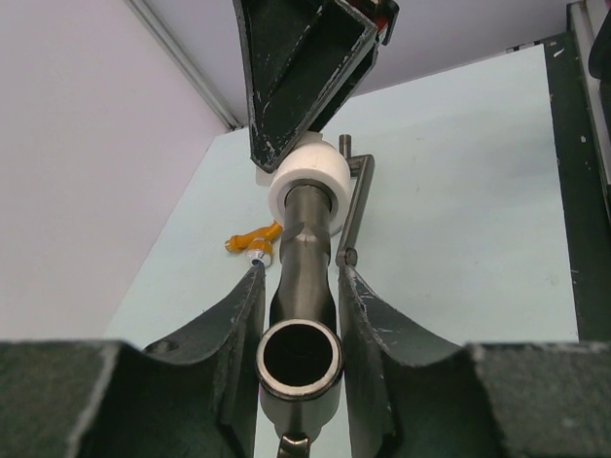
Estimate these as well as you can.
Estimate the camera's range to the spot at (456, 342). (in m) 0.37 metres.
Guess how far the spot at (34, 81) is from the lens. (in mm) 604 millimetres.
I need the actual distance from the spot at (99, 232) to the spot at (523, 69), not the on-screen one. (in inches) 29 inches.
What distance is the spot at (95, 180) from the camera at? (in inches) 27 inches.
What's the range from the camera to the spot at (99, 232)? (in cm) 68 centimetres.
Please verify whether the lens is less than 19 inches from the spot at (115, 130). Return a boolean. False
